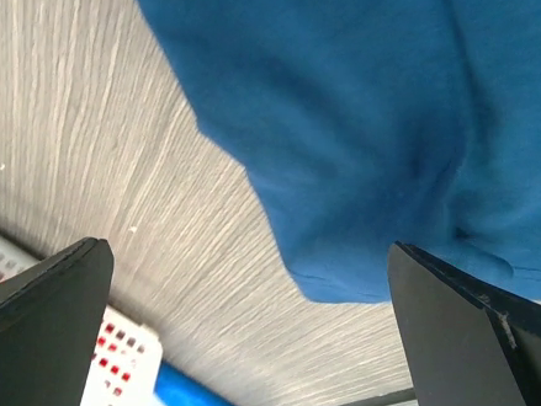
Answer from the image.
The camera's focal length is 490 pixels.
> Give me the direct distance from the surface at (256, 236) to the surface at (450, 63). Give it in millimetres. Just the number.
151
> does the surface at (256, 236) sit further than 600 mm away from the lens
no
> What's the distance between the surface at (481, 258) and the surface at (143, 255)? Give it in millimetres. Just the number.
225
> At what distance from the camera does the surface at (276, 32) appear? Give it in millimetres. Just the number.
163
